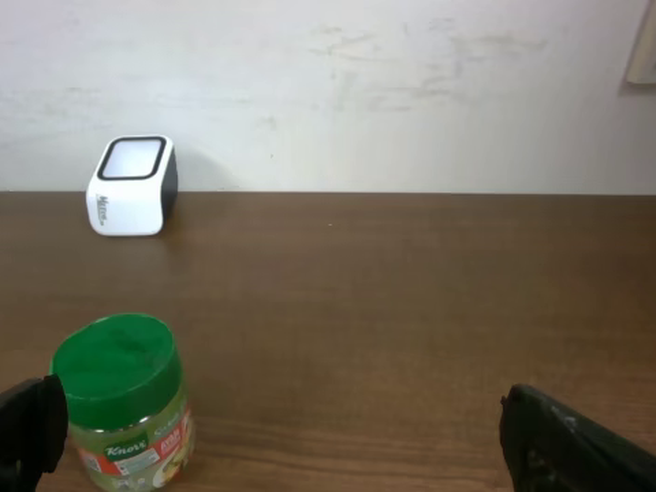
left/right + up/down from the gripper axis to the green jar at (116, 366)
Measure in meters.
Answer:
0.081 meters to the left and 0.081 meters down
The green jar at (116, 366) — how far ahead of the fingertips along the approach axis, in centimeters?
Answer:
10.9 centimeters
